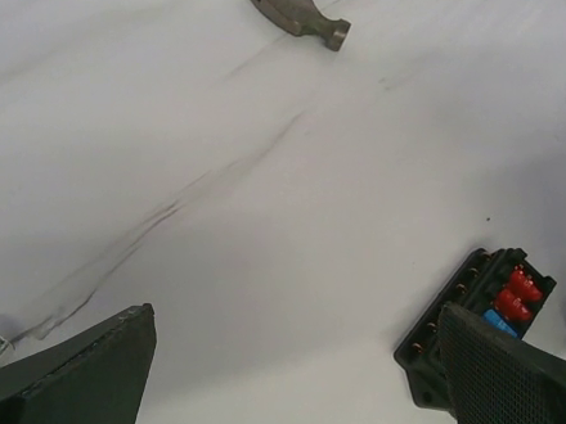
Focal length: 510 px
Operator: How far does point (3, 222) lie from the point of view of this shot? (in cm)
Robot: 24.4 cm
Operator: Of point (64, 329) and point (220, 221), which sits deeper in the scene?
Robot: point (220, 221)
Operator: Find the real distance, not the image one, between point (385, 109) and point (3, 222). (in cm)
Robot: 23.6 cm
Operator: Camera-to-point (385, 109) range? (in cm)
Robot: 34.0 cm
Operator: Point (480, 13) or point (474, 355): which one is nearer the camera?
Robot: point (474, 355)
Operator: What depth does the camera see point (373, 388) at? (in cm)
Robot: 25.5 cm
